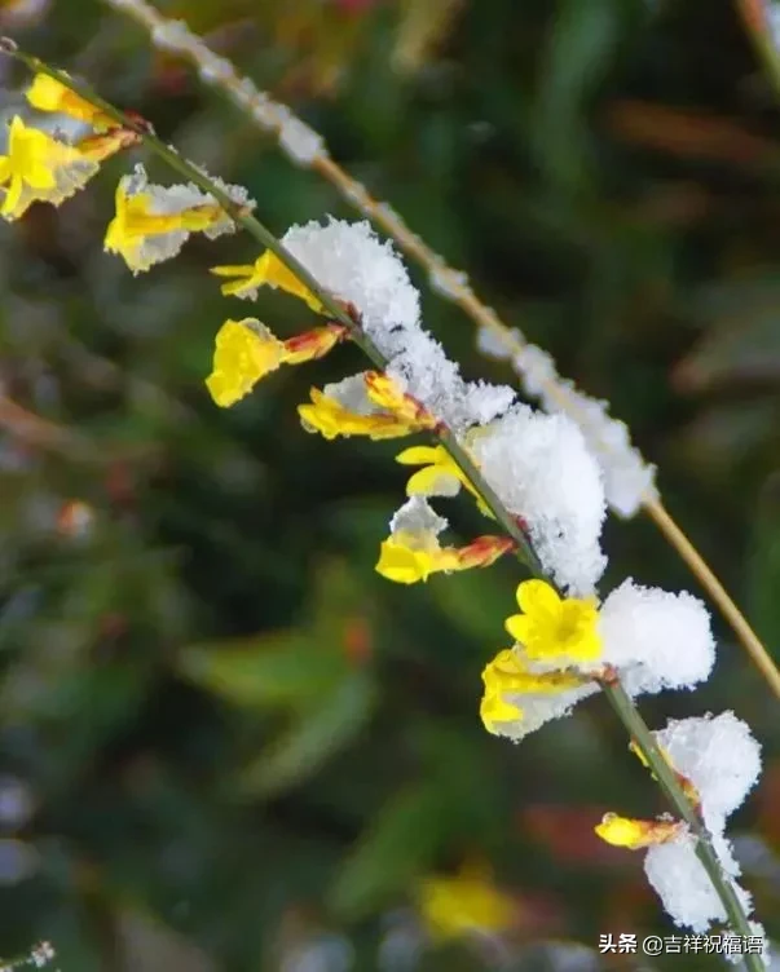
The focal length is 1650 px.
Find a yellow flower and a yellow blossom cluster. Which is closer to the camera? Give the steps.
Yellow flower: pixel (366, 411), depth ≈ 32.9 cm
Yellow blossom cluster: pixel (540, 654), depth ≈ 29.5 cm
Comparison: 29.5 < 32.9
Closer: yellow blossom cluster
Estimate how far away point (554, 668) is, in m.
0.307
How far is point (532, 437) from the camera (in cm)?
33.1
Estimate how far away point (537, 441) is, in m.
0.330
